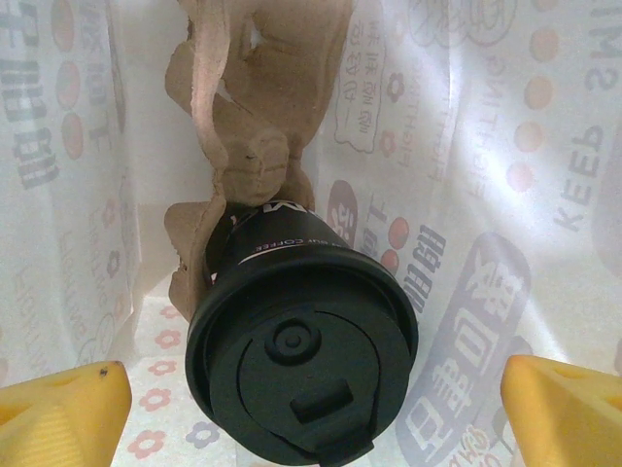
Distance of the point at (563, 366) from the lens?
around 83 mm

From the camera, how far is the point at (566, 376)?
around 79 mm

Need the closer of the point at (48, 427) and the point at (382, 367) to the camera.
the point at (48, 427)

camera to the point at (292, 282) distance pls
around 121 mm

Tell me: the point at (32, 398) or the point at (308, 449), which is nearer the camera?
the point at (32, 398)

How distant is the point at (32, 398) from the point at (563, 366)?
around 109 mm

